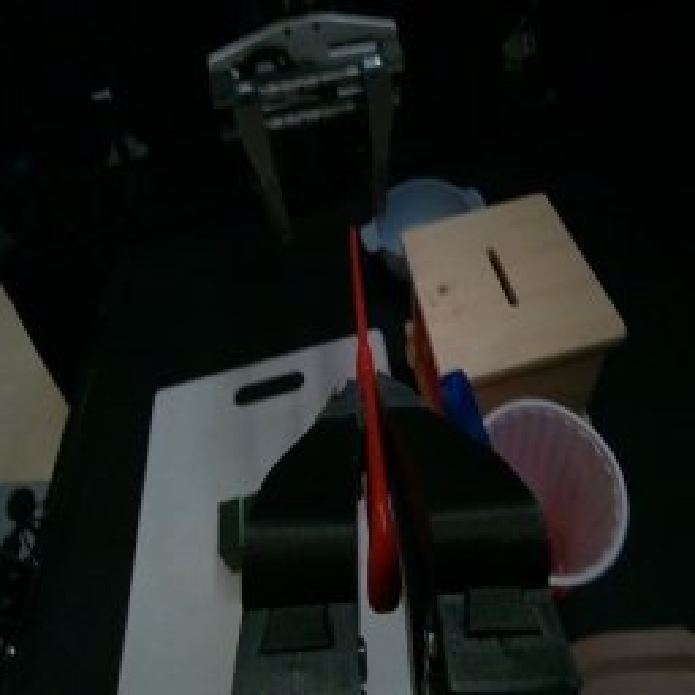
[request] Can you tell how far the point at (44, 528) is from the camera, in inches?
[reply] 17.8 inches
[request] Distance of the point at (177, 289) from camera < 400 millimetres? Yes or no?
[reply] No
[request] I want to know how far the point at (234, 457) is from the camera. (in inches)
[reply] 18.5 inches
